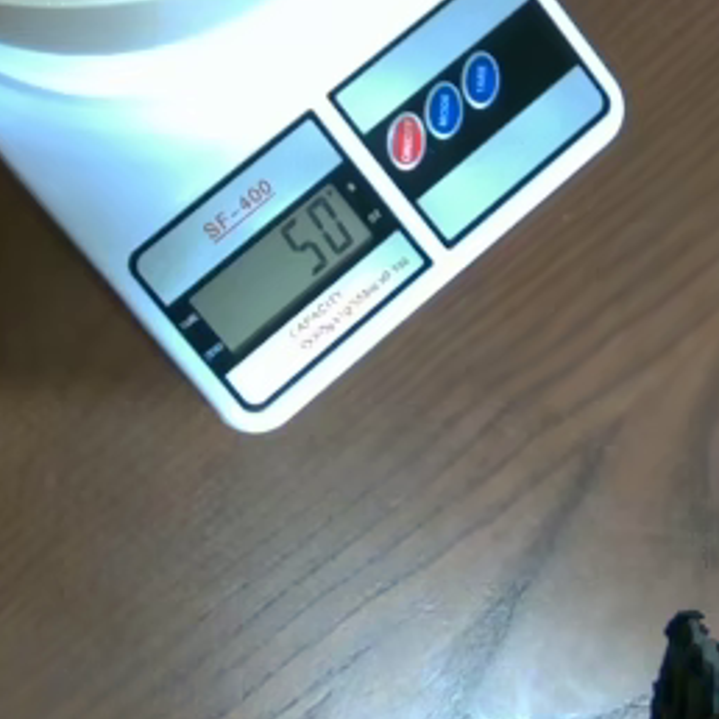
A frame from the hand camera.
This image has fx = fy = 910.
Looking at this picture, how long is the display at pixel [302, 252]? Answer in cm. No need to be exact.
5 cm
